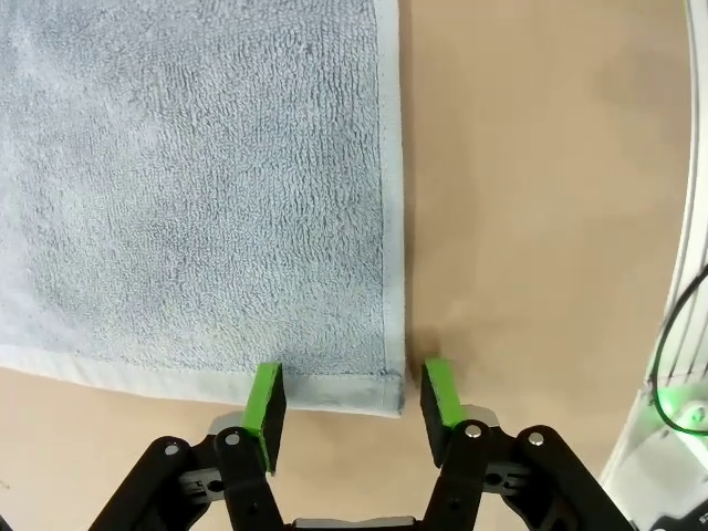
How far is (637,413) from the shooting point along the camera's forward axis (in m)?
0.32

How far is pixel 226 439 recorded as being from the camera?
0.10 metres

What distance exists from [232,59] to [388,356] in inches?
4.78

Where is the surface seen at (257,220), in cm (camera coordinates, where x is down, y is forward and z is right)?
(-1.8, 13.6, -3.3)

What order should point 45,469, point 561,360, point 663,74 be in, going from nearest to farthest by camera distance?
point 663,74 < point 561,360 < point 45,469

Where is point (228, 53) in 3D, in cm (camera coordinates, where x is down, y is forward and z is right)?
(-7.3, 11.6, -4.1)

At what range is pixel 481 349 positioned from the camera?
14.8 cm

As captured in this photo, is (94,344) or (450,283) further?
(94,344)

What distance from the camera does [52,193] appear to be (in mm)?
136

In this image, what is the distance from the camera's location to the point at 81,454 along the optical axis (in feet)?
0.64

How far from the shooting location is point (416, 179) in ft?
0.42

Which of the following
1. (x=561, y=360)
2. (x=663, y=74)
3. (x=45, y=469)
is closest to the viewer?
(x=663, y=74)

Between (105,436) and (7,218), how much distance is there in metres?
0.13

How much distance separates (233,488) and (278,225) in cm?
8.6

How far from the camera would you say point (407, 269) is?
0.14m

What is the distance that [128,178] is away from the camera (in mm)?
133

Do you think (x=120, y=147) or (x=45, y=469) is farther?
(x=45, y=469)

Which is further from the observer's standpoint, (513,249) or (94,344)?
(94,344)

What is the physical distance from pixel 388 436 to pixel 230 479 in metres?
0.10

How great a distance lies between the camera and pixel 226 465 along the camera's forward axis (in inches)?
3.53

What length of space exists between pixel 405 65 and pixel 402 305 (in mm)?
82

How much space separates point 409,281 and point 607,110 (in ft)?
0.32

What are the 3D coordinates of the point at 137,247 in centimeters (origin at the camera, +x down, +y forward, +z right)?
(-1.0, 14.2, -8.4)
